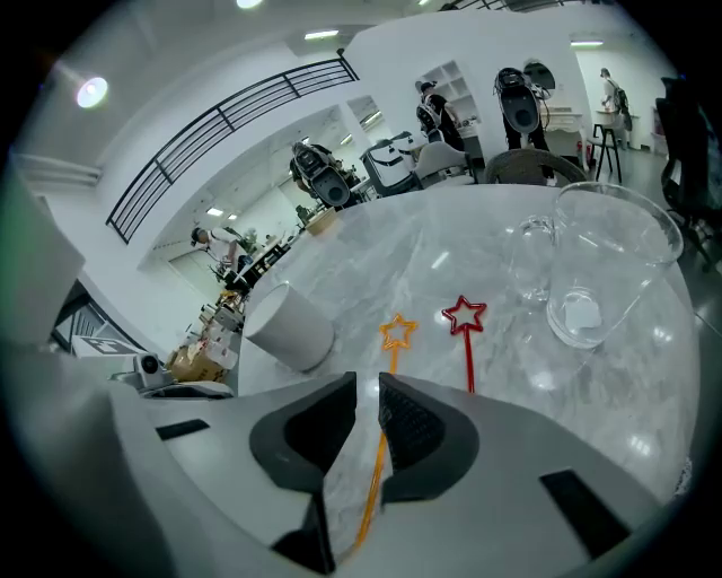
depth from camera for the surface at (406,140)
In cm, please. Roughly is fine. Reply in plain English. The camera sees the surface at (406,140) at a depth of 284 cm.
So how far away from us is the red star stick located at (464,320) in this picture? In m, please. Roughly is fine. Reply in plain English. The depth of the red star stick located at (464,320) is 0.15 m.
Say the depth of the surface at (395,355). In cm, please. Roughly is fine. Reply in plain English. The surface at (395,355) appears at a camera distance of 17 cm.
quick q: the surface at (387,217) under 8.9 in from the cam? no
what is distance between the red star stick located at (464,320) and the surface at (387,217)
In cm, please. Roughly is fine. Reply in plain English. The distance of the red star stick located at (464,320) from the surface at (387,217) is about 38 cm.
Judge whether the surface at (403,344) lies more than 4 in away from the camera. yes
